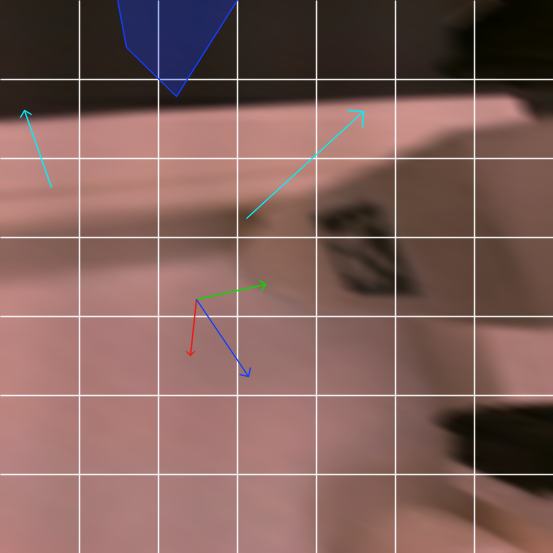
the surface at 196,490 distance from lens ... 139 mm.
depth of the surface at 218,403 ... 142 mm.
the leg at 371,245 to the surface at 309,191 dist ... 44 mm.
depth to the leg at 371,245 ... 86 mm.
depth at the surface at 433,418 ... 152 mm.
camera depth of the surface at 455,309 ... 75 mm.
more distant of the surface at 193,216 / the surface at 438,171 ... The surface at 193,216.
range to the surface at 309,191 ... 125 mm.
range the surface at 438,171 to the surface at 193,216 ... 85 mm.
